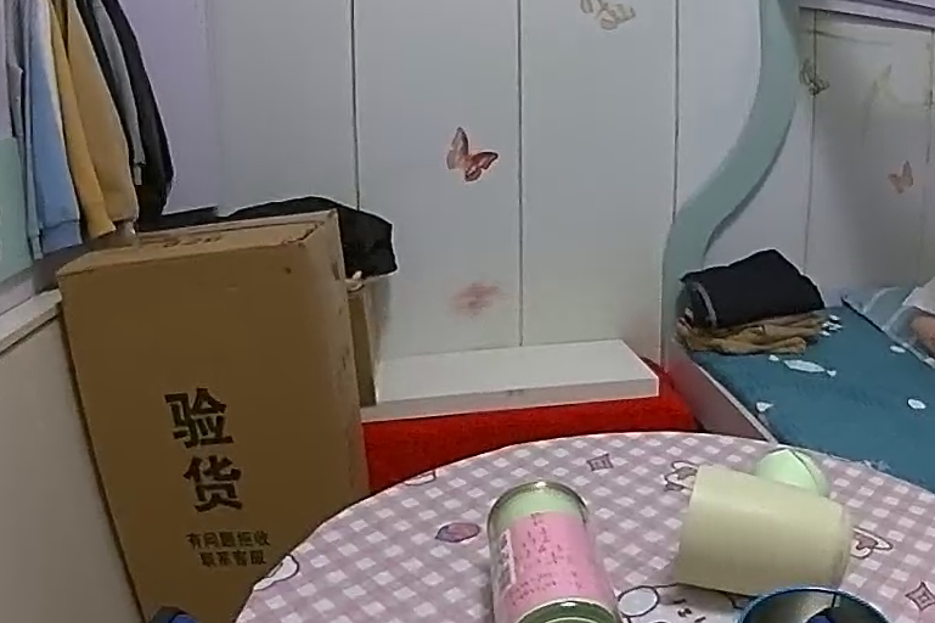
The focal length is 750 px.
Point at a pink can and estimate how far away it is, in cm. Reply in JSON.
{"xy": [557, 622], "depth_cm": 35.9}
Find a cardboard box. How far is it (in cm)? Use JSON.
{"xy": [206, 342], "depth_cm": 108.0}
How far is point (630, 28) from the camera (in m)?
1.633
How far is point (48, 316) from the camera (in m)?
1.025
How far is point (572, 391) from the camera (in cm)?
161.1
